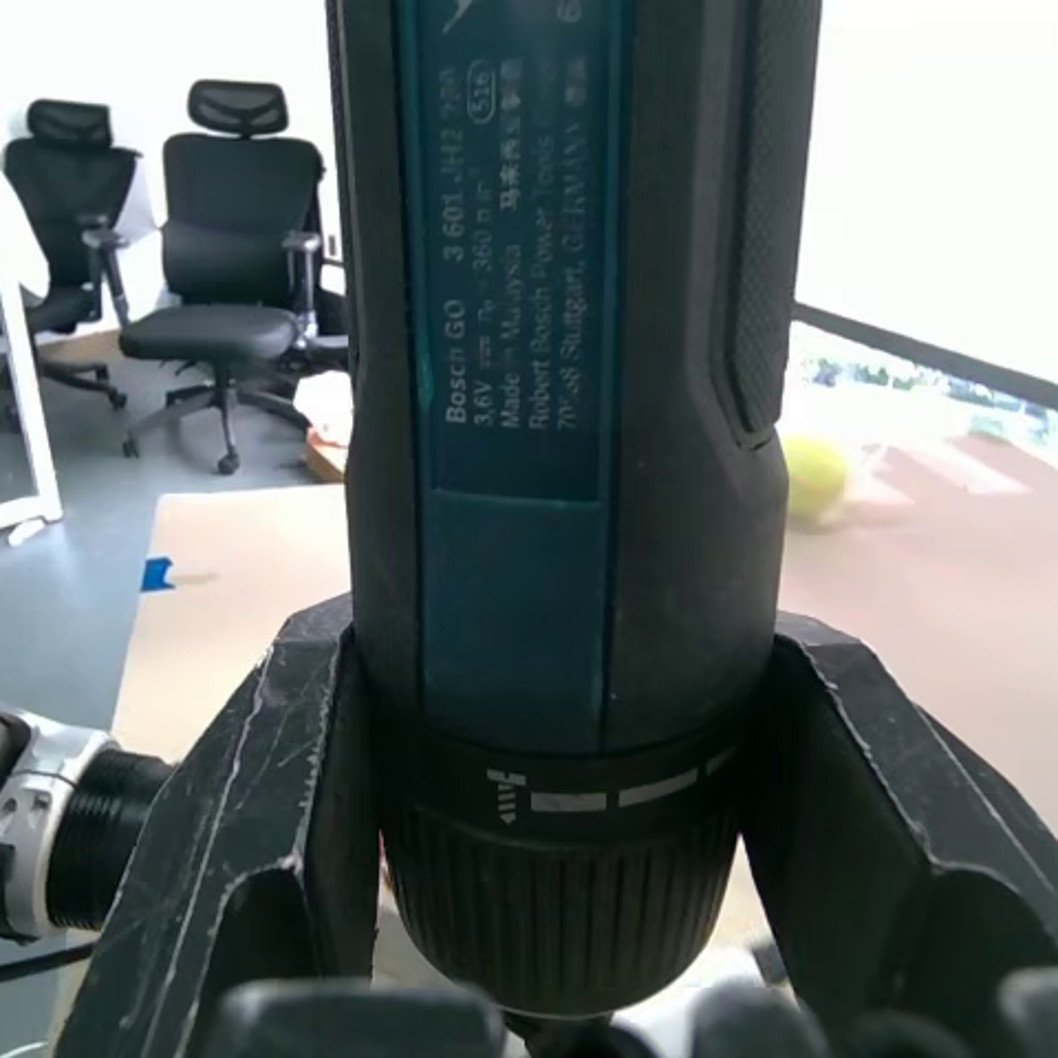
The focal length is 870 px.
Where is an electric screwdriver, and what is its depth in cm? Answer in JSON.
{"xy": [569, 175], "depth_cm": 5.8}
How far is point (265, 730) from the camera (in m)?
0.067
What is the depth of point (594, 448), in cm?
6.2
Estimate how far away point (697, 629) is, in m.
0.068
